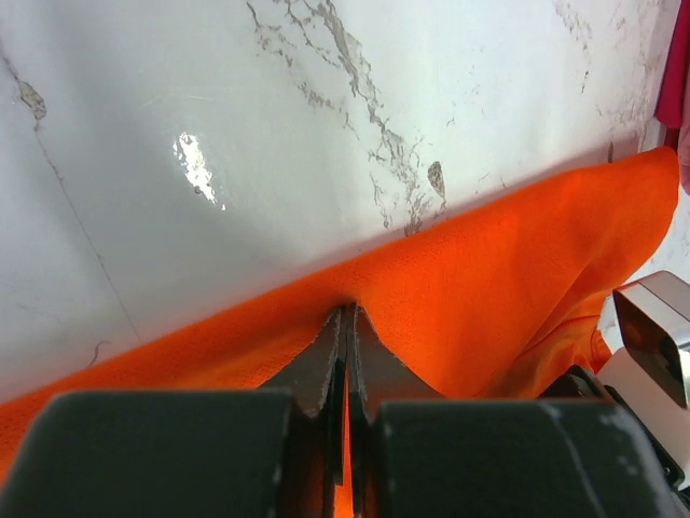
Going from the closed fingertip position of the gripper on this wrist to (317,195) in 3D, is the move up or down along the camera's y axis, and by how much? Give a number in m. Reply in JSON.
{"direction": "up", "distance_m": 0.039}

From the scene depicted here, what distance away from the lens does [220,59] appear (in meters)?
0.102

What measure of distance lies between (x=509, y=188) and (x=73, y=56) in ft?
0.529

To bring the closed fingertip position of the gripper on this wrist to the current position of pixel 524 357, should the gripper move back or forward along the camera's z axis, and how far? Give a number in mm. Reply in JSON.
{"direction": "forward", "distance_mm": 77}

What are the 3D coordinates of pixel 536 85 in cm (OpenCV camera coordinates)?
(7.5, -7.1, 17.0)

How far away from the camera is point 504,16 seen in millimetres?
147

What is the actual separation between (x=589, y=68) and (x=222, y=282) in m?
0.181

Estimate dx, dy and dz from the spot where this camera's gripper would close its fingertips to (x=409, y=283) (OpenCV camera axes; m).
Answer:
(0.023, -0.010, 0.009)

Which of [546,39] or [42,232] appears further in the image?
[546,39]

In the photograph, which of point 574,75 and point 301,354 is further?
point 574,75

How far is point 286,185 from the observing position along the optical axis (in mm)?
124

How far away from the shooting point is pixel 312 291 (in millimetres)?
137

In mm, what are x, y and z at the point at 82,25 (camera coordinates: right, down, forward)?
(-55, -48, 85)

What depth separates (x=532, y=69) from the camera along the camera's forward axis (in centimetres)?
16.5

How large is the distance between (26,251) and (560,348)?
0.253 metres

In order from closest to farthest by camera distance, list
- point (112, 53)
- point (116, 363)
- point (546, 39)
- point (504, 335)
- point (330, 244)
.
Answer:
point (112, 53) → point (116, 363) → point (330, 244) → point (546, 39) → point (504, 335)

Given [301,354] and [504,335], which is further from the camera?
[504,335]

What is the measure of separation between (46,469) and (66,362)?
3.71 inches

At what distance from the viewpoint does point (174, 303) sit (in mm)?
119

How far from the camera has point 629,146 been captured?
232mm

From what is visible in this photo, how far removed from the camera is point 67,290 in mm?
102

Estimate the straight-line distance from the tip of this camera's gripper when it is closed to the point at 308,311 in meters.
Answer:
0.016

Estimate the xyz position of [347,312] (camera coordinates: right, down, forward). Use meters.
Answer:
(-0.001, 0.016, 0.132)

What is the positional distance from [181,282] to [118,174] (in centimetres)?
3.3

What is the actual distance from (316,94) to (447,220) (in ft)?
0.250

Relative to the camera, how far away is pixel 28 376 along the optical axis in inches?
4.10

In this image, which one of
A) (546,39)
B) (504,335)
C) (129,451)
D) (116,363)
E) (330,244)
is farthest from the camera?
(504,335)
